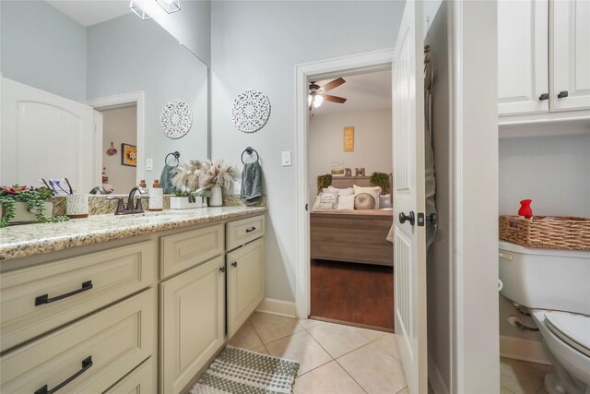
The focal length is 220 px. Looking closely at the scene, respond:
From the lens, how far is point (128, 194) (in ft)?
4.44

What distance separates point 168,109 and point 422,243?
1.84 meters

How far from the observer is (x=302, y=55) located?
177cm

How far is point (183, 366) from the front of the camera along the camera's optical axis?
38.5 inches

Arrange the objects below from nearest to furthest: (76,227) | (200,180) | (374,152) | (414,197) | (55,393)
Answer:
(55,393), (76,227), (414,197), (200,180), (374,152)

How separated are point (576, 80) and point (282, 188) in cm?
169

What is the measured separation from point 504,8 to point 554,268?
1.33 meters

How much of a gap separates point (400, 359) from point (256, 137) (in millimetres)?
1814

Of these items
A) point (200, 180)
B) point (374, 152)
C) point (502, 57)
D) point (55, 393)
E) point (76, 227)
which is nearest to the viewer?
point (55, 393)

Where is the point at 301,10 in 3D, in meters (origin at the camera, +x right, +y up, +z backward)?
(0.05, 1.47, -1.77)

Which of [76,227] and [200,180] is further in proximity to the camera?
[200,180]

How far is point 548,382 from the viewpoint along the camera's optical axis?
3.63 ft

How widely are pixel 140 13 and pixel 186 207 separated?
1283 millimetres

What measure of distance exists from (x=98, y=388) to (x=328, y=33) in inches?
88.6

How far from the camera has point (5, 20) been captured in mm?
850

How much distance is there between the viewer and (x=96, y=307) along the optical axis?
655 mm

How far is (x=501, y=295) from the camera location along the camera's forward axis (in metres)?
1.36

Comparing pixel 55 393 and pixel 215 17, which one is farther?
pixel 215 17

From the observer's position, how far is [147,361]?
0.81 meters

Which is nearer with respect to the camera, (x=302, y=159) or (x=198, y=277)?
(x=198, y=277)

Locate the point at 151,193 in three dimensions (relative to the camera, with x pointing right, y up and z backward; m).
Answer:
(-0.92, 0.02, -1.43)

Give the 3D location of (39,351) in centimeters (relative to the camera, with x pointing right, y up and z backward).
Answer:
(-62, -37, -54)

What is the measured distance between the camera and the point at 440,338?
1.08m
